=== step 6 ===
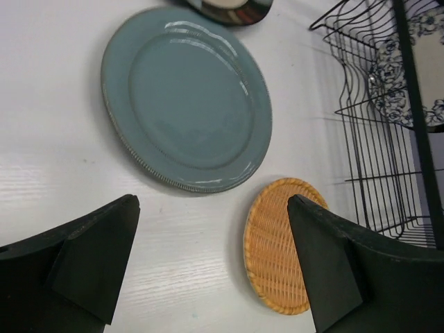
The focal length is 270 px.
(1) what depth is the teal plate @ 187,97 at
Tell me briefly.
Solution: The teal plate @ 187,97 sits about 316 mm away.
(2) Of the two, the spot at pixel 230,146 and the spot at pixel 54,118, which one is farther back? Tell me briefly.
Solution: The spot at pixel 230,146, by depth.
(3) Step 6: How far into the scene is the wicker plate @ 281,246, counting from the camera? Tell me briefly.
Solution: About 362 mm from the camera.
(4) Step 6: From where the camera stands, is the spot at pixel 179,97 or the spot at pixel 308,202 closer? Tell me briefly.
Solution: Closer: the spot at pixel 308,202
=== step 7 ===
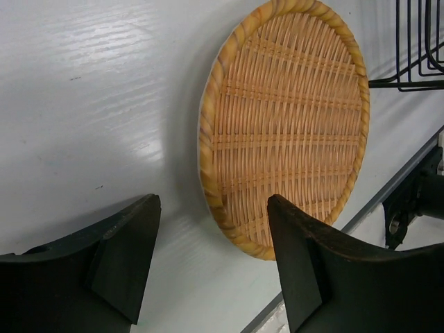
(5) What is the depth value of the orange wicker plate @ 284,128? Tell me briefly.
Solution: Estimated at 194 mm.
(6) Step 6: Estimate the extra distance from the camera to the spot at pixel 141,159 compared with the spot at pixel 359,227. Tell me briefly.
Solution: Depth difference is 164 mm.
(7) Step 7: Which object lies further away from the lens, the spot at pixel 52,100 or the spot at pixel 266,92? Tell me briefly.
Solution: the spot at pixel 266,92
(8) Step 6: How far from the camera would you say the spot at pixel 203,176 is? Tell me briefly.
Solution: Approximately 304 mm.
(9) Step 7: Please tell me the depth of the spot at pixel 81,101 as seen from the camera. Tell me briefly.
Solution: 121 mm from the camera.
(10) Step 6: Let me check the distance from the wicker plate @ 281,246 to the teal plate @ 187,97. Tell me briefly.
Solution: ~226 mm
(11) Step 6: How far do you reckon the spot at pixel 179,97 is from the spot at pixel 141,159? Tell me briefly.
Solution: Looks like 91 mm.
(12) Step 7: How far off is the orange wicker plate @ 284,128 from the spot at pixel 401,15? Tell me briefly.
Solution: Straight line: 227 mm.
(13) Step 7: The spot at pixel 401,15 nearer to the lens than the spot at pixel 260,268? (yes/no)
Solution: no
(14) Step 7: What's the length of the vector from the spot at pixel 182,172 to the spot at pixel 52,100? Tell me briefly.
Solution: I get 73 mm.
